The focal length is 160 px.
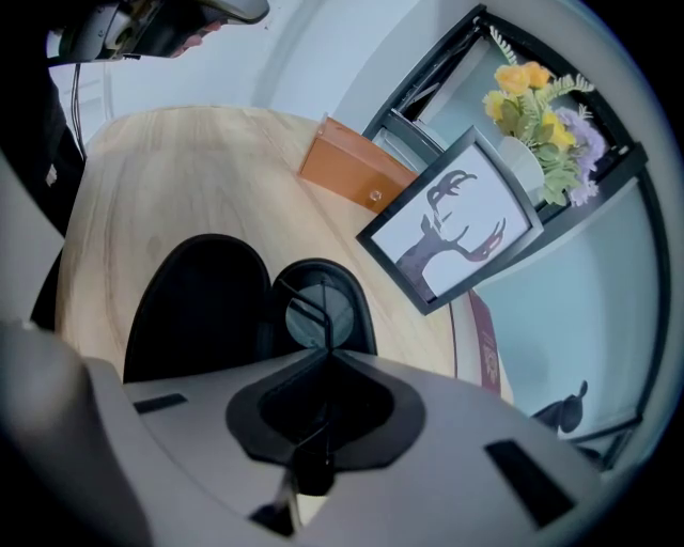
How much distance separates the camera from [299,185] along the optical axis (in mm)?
215

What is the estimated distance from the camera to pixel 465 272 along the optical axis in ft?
0.577

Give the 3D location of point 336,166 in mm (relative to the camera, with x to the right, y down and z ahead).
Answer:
(0, -156, 210)

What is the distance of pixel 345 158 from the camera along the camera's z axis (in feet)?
0.655

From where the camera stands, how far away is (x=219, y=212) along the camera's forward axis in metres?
0.137

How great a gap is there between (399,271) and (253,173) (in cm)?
23.8

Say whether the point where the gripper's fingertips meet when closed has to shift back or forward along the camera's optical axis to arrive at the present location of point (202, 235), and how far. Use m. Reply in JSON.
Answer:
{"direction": "back", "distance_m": 0.018}

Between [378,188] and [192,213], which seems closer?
[192,213]

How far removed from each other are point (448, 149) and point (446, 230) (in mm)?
96

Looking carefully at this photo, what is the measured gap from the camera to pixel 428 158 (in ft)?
2.041

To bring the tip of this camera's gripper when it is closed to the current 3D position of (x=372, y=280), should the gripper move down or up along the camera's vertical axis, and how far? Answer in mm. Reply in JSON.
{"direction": "up", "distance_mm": 44}

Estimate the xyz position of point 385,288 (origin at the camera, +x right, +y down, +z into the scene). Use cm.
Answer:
(6.3, 2.1, 20.3)

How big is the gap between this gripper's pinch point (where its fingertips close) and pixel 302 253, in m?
0.098

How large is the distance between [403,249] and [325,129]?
0.198 meters

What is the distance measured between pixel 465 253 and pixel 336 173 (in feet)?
0.691

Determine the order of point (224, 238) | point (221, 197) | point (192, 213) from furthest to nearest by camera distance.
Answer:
point (221, 197)
point (192, 213)
point (224, 238)

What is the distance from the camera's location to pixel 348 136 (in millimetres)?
221

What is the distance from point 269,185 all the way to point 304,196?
4.8cm

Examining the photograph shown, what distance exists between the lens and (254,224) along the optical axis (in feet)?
0.498

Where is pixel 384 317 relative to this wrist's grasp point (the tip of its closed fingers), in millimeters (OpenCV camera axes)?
(63, -1, 73)

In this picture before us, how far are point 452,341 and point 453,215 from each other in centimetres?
20.8

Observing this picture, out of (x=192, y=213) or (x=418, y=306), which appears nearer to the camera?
(x=192, y=213)

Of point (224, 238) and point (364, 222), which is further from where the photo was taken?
point (364, 222)

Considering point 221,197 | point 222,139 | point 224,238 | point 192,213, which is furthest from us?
point 222,139

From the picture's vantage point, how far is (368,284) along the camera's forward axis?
19.1 cm

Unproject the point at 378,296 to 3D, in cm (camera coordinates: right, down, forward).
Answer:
(5.2, 2.8, 19.1)

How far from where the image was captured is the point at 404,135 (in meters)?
0.638
